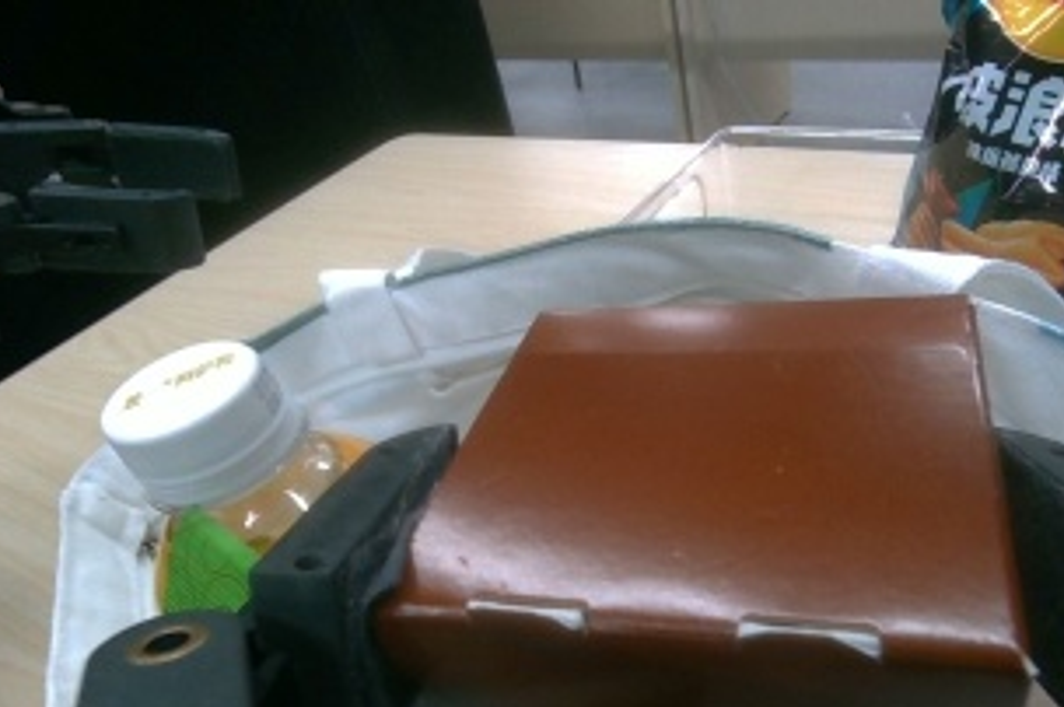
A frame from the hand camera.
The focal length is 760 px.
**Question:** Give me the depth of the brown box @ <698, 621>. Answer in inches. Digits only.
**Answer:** 2.5

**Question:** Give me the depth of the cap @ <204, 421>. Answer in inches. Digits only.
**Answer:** 5.3

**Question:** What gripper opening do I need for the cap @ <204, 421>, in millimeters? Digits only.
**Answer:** 28

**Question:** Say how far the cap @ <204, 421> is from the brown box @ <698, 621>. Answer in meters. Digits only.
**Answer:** 0.109

